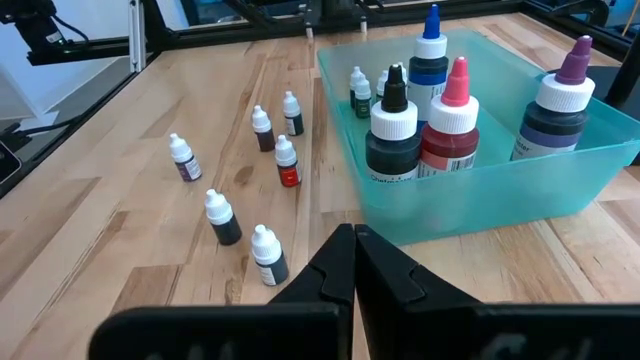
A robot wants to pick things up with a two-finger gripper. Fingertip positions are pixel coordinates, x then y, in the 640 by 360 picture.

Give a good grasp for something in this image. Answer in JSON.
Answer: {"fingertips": [[200, 236], [250, 215]]}

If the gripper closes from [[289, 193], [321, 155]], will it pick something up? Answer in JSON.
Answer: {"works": false, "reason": "slips"}

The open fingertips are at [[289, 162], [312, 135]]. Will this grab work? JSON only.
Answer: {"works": false, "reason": "finger_hits_object"}

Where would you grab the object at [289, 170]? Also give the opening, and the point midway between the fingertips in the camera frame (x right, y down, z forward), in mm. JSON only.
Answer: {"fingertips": [[267, 174], [310, 165]], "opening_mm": 39, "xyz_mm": [-30, -11, 289]}

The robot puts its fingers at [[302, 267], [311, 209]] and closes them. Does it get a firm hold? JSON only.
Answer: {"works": false, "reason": "slips"}

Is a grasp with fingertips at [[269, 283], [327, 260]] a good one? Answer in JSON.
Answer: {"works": false, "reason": "slips"}

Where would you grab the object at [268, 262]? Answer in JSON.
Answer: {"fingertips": [[243, 277], [301, 255]]}

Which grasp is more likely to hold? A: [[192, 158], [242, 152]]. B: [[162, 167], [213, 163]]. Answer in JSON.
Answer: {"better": "B", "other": "finger_hits_object"}

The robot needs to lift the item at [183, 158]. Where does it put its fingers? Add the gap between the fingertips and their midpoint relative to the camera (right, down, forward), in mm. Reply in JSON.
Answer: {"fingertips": [[168, 173], [206, 158]], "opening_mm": 38, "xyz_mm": [-130, -16, 312]}

